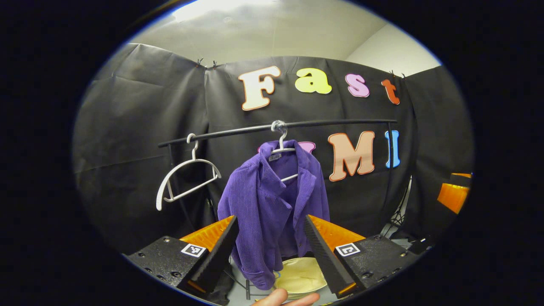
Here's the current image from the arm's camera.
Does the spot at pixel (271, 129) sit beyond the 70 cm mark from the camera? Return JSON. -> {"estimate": false}
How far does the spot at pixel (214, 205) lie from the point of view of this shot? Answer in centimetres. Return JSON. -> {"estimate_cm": 73}
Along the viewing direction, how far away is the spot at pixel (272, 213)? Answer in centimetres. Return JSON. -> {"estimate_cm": 29}
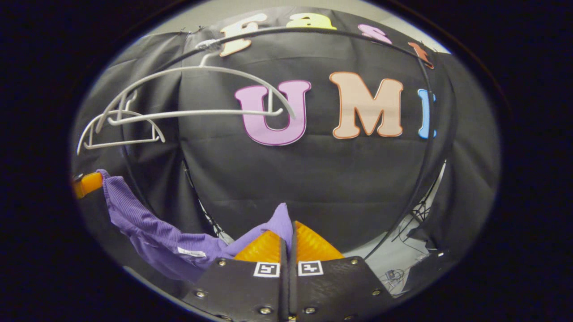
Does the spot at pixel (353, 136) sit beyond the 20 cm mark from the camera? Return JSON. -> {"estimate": true}
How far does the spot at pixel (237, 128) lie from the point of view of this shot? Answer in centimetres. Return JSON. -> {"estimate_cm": 52}
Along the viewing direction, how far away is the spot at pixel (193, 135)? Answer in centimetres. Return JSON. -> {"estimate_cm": 50}
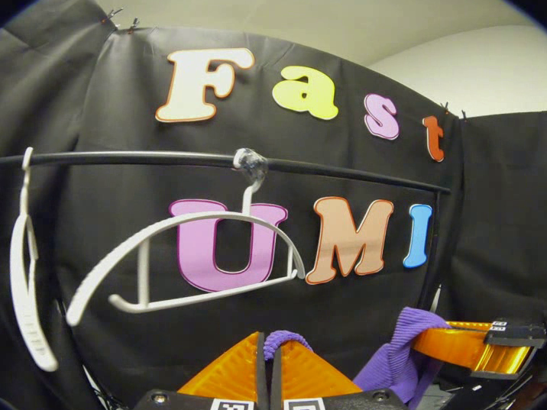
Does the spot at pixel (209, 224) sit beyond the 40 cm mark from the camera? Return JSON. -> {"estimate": true}
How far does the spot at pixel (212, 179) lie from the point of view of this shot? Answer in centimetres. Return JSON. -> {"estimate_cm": 59}
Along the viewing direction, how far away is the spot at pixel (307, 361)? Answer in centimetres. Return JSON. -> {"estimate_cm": 10}
